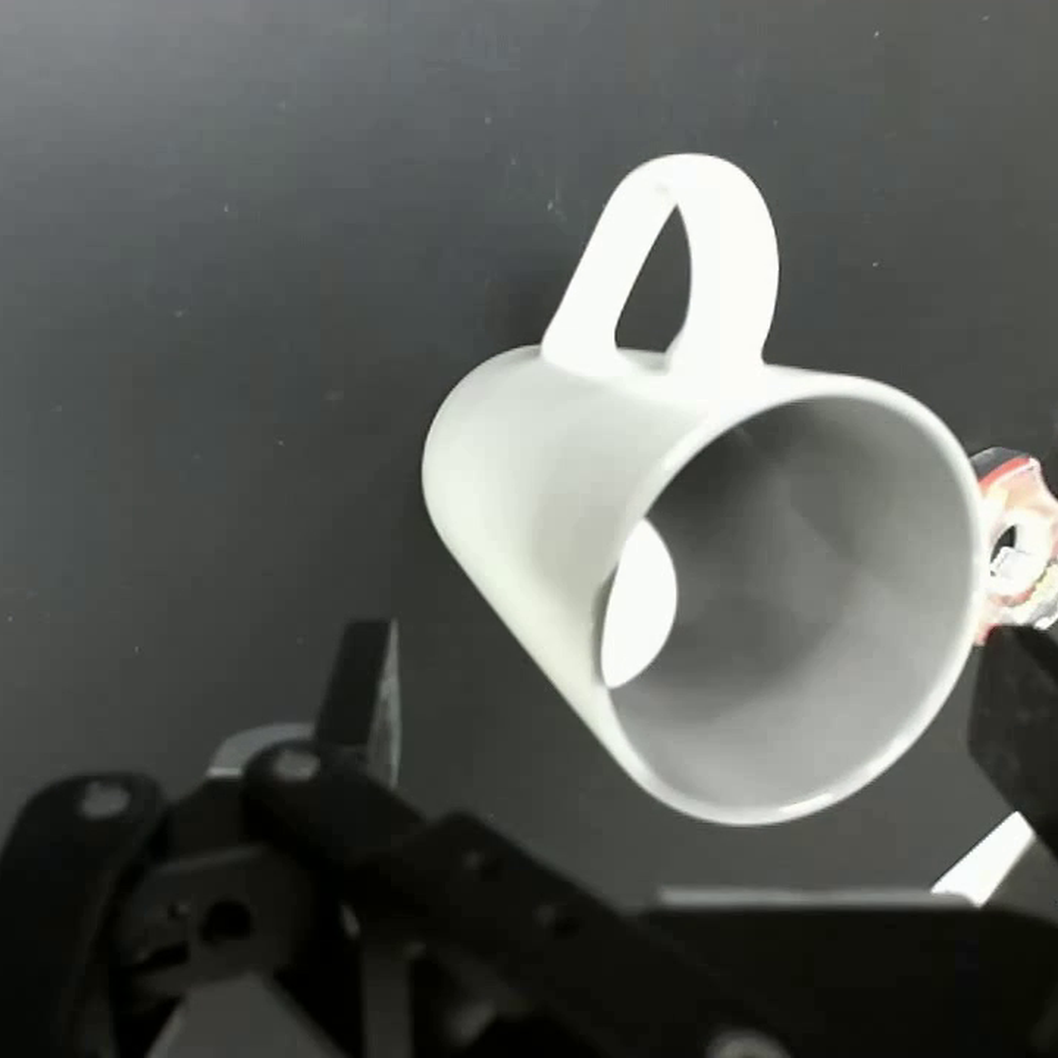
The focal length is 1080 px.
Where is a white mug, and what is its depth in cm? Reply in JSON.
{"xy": [703, 504], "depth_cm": 28.5}
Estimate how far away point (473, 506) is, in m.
0.253
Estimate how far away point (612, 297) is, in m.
0.252
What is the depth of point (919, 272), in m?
0.336
